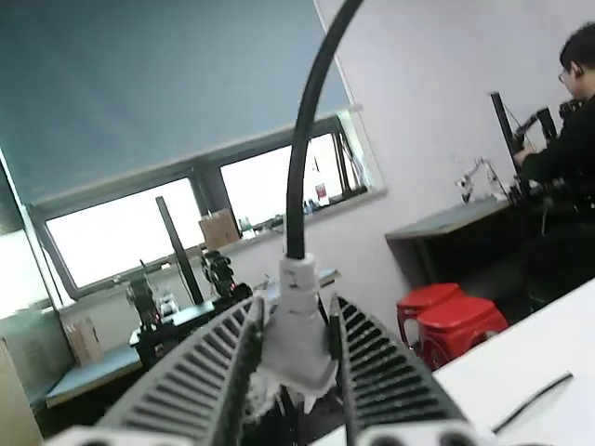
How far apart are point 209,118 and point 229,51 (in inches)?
11.66

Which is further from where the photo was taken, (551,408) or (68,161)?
(68,161)

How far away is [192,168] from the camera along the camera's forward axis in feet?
6.004

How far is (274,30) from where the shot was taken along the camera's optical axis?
1.814 m

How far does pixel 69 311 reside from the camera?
5.230 ft

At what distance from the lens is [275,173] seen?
1944 mm

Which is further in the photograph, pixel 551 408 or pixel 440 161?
pixel 440 161

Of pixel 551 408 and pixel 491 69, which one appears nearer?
pixel 551 408

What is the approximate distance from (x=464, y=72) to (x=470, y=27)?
0.225 meters

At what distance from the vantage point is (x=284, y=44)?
1.821 m

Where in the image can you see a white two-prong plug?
[297, 348]

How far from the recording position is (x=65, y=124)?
5.320 ft

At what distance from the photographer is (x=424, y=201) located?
200.7cm

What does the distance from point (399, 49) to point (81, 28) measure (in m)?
1.376

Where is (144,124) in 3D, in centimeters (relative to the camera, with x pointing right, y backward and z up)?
(-57.2, -168.7, 37.0)

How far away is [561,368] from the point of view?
39.4 centimetres

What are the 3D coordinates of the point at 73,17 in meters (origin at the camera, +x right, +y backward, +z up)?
(-0.828, -1.636, 0.776)

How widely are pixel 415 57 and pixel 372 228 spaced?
84.4 cm
